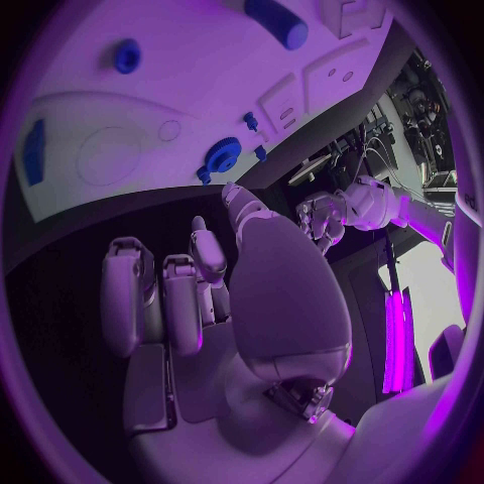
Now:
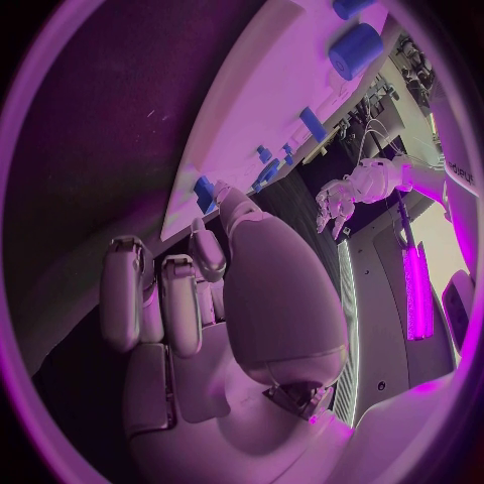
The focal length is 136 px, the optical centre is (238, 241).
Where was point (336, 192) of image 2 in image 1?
[323, 206]
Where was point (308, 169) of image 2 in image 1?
[292, 192]
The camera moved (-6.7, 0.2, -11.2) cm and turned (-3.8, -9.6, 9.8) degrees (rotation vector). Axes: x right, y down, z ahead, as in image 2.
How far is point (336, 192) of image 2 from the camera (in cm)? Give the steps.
Match in image 1: (323, 206)
Lens distortion: too large to triangulate
Depth ≈ 34.2 cm
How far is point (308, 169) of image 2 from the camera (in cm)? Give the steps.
Match in image 1: (292, 192)
Lens distortion: too large to triangulate
Depth ≈ 223.6 cm
